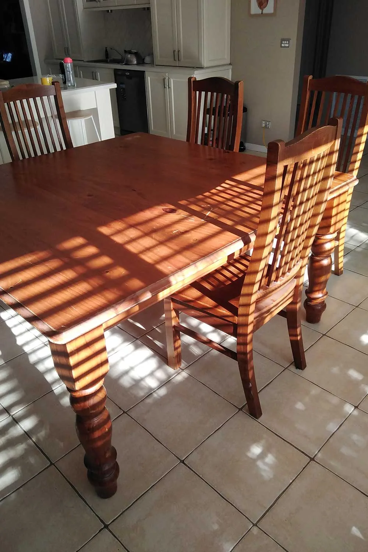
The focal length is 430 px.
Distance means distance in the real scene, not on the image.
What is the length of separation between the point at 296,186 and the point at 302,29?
12.0 ft

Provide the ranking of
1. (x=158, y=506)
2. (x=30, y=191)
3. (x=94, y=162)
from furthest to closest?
1. (x=94, y=162)
2. (x=30, y=191)
3. (x=158, y=506)

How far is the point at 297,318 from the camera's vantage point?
1754 mm

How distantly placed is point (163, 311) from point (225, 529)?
3.75 feet

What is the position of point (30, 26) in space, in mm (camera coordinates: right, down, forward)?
(-2159, -3504, 5980)

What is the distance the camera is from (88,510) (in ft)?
4.43

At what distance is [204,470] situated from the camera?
1.46m

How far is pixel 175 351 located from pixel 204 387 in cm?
19

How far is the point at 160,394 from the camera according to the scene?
176 cm

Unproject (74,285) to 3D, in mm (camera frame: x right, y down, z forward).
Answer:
(-288, 25, 1124)

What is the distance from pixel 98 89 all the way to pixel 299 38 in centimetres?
202

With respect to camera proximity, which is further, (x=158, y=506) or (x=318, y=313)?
(x=318, y=313)

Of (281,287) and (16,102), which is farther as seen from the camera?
(16,102)

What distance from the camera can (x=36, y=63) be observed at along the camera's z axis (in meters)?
6.24

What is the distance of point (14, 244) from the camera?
1.33 meters

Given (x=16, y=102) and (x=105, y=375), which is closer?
(x=105, y=375)

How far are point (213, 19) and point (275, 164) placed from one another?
4.02m

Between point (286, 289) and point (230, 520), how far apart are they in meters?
0.80

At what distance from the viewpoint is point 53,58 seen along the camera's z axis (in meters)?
6.34

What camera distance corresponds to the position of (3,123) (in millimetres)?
2178

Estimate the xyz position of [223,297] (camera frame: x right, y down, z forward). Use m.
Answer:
(0.15, 0.08, 1.58)

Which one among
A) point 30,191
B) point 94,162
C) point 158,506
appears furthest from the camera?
point 94,162

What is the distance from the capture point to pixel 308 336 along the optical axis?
2043 millimetres
